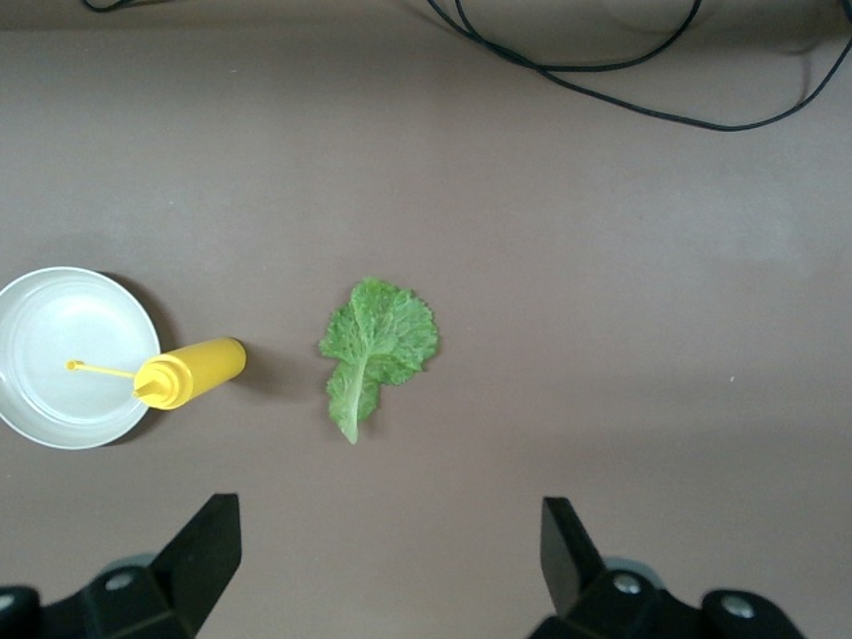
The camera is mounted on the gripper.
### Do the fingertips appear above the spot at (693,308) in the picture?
no

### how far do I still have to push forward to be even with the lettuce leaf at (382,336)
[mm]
392mm

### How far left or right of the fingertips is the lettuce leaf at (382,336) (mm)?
left 35mm

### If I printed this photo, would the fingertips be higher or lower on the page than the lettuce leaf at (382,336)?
lower

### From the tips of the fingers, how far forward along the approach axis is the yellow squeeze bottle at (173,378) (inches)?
10.2in

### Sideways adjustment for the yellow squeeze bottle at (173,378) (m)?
left 0.197m

